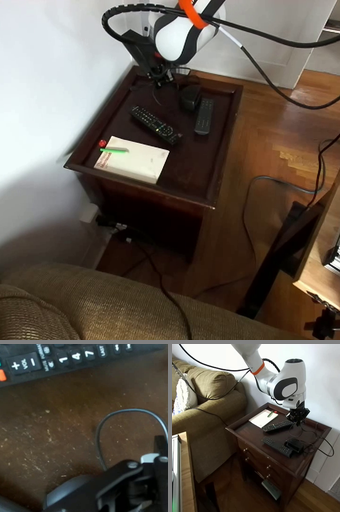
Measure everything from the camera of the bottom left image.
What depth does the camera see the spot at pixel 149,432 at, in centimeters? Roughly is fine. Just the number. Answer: 23
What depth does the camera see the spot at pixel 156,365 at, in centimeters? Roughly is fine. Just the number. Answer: 21
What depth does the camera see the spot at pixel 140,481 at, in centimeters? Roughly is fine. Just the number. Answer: 12
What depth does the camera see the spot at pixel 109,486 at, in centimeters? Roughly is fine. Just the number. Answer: 10
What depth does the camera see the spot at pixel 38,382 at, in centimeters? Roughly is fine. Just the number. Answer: 21
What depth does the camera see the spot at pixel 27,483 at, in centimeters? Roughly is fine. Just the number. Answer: 24
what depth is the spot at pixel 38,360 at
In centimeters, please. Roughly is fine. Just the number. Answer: 18
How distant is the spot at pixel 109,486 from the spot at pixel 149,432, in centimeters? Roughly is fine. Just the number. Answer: 15
